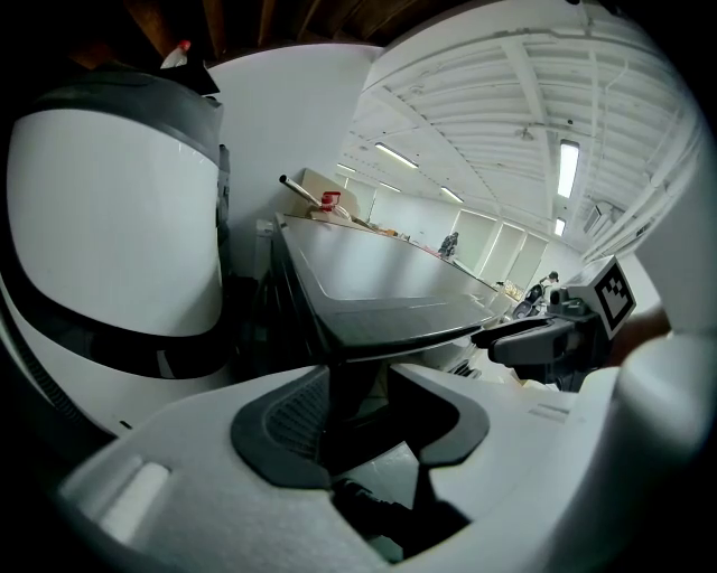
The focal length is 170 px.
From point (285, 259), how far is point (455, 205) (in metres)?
6.59

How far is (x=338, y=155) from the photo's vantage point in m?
1.30

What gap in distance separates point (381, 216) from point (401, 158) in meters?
2.97

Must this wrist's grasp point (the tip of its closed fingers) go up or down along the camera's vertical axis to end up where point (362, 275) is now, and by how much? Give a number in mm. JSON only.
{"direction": "up", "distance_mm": 64}

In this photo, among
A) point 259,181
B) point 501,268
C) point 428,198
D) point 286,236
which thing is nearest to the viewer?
point 286,236

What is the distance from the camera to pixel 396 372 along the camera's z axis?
88mm

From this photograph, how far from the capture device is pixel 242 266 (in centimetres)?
131.5

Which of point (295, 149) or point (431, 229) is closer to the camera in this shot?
point (295, 149)

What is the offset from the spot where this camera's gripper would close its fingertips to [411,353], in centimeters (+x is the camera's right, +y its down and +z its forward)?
(4.0, 0.9, 3.2)

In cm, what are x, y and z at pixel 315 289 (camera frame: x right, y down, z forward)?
(-3.9, 0.5, 15.4)

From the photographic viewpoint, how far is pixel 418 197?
5.55 meters

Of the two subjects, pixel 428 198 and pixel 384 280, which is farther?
pixel 428 198

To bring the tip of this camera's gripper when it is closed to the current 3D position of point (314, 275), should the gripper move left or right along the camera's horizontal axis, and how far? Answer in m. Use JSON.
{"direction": "left", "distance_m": 0.055}

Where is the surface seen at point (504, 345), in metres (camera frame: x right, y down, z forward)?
(0.148, 0.062, 0.134)

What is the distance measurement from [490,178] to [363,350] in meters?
4.58

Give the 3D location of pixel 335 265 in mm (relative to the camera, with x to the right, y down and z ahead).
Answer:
(-30, -24, 223)

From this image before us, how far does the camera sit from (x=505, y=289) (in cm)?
380.2

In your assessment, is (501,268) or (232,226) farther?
(501,268)

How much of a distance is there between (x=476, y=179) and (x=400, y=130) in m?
2.17

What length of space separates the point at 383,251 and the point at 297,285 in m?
0.29

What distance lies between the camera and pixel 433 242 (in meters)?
5.63

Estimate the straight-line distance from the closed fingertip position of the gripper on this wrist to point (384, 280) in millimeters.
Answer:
134

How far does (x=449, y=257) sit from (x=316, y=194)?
17.875 ft

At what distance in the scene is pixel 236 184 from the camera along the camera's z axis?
0.99 m

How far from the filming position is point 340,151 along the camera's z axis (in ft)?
4.21

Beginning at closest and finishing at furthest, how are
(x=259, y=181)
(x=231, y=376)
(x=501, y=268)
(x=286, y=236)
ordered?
(x=286, y=236), (x=231, y=376), (x=259, y=181), (x=501, y=268)

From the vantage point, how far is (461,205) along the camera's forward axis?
5.16 metres
